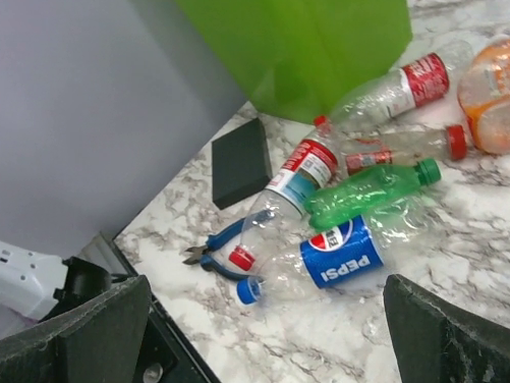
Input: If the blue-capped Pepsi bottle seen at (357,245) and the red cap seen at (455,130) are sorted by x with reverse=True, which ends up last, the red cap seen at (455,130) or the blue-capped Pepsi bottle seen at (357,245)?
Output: The blue-capped Pepsi bottle
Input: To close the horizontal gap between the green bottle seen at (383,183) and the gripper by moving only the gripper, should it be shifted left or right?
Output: Right
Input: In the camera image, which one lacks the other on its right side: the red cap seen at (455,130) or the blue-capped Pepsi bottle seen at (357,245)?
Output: The red cap
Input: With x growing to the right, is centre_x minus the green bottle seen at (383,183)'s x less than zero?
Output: Yes
